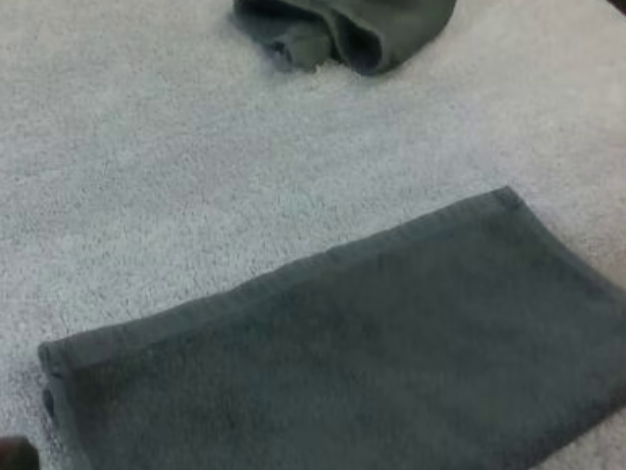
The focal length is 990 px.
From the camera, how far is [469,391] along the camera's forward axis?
0.399m

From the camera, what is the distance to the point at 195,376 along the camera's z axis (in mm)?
367

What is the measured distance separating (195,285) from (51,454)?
9.6cm

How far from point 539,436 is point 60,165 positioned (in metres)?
0.226

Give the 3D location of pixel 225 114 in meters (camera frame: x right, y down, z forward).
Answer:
(-0.042, -0.057, 0.472)

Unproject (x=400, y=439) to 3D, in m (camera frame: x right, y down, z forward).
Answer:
(0.033, 0.078, 0.376)

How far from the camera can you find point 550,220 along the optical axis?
19.51 inches

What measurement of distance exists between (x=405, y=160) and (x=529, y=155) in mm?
76

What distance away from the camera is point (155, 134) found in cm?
45.0

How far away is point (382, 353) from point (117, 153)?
0.477 feet

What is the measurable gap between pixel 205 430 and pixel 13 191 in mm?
131

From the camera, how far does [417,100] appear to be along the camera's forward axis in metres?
0.535

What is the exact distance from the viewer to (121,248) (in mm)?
401

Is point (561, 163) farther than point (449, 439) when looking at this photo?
Yes

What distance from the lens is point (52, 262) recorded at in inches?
15.20

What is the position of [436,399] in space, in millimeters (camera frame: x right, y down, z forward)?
(49, 65, 393)

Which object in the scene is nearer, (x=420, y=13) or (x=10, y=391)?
(x=10, y=391)

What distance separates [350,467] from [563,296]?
0.488 feet

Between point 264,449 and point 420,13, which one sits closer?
point 264,449

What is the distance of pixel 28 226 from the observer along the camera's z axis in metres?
0.394

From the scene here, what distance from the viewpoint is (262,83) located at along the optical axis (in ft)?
1.628
